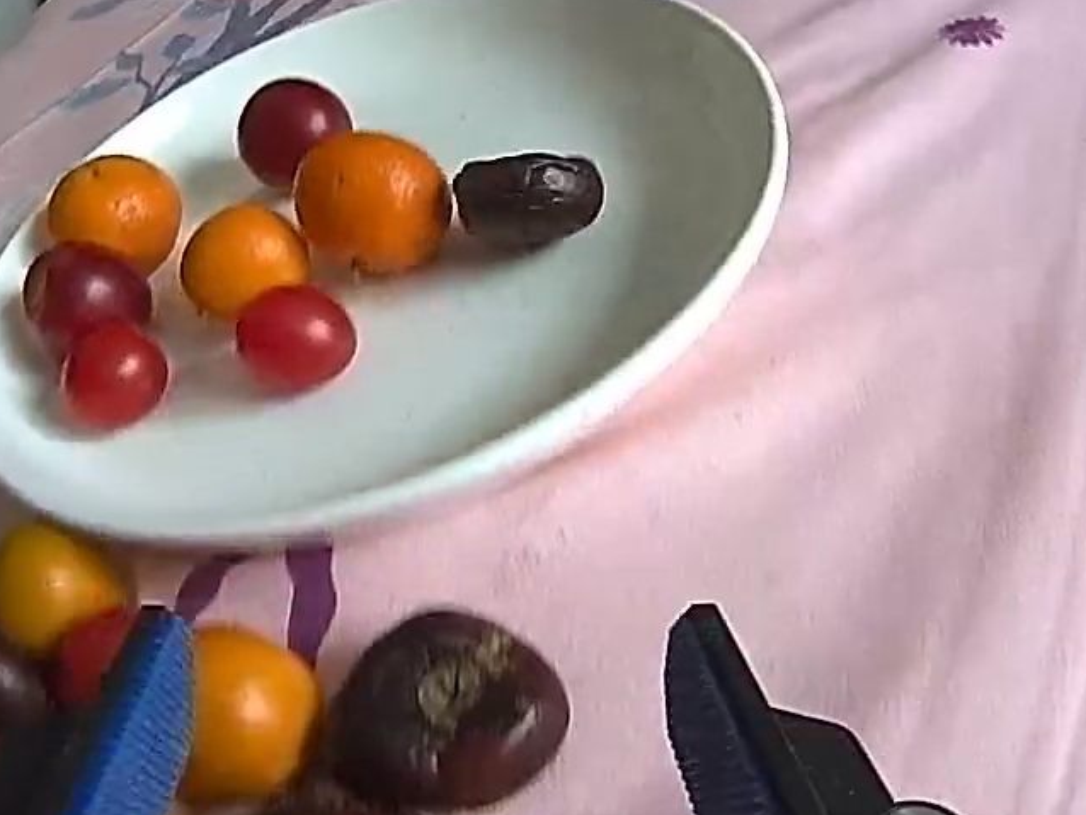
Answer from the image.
Question: Relative to the photo, should the dark chestnut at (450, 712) be pushed down or up so it arrives at the large orange at (375, 206)?
Answer: up

Question: Would a 0.09 m gap between the fingers be wide enough for the large orange at (375, 206)?
Answer: yep

Question: The spot occupied by the large orange at (375, 206) is where the white plate at (489, 359) needs to end up; what move in the camera's left/right, up/down and forward/back directions gets it there? I need it in m.
Answer: left by 0.031 m; up by 0.042 m; forward by 0.011 m

Question: If the dark chestnut is the reference, is the white plate at (489, 359) farther from the camera or closer?
Answer: farther

